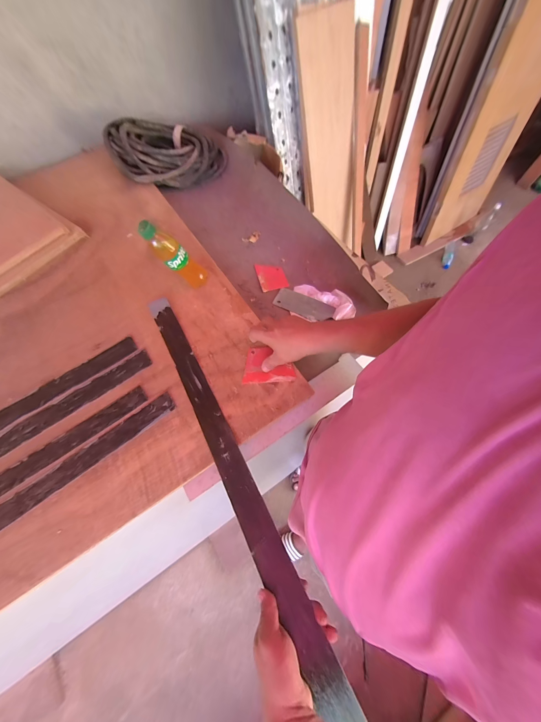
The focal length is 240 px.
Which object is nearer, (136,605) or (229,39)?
(229,39)

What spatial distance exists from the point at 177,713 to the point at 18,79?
2.185 m

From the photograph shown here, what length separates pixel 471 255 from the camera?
1.635 meters

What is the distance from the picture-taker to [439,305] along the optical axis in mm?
248

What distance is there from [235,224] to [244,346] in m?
0.483

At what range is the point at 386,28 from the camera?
1.217m

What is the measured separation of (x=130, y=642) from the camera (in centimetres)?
95.8

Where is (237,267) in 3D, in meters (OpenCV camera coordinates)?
(-0.095, -0.266, 0.686)

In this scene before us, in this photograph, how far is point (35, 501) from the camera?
43.4 cm

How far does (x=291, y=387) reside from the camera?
1.626 ft

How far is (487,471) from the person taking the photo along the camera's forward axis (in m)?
0.159

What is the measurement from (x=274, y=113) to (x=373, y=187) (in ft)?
2.734

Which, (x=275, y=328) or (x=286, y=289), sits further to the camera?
(x=286, y=289)

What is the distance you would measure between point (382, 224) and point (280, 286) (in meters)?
1.418

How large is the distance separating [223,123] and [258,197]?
0.660 m

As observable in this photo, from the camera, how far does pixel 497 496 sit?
0.152m

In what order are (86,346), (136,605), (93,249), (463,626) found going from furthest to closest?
1. (136,605)
2. (93,249)
3. (86,346)
4. (463,626)

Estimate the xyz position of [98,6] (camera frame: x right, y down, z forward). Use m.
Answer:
(-0.511, -1.053, 0.714)

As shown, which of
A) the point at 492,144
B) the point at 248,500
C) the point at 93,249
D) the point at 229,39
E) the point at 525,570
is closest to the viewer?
the point at 525,570

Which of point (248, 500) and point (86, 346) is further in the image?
point (86, 346)

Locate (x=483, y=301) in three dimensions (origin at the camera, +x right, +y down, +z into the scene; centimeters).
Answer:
(17.4, -4.9, 19.7)

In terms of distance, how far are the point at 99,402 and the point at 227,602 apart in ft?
3.719

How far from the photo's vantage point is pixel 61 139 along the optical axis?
87.0 cm
